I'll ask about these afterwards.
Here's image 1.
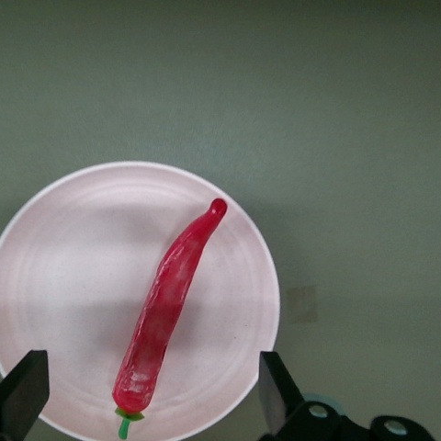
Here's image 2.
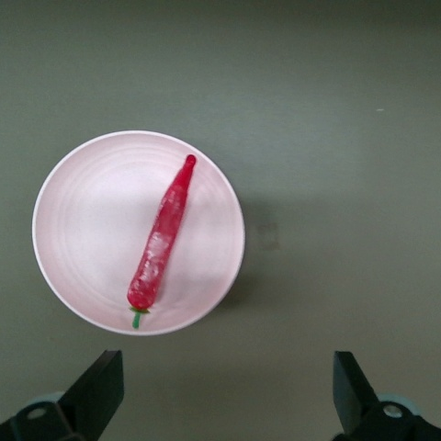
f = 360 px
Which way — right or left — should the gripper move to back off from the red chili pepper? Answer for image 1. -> right
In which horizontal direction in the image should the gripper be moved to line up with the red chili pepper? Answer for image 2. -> left
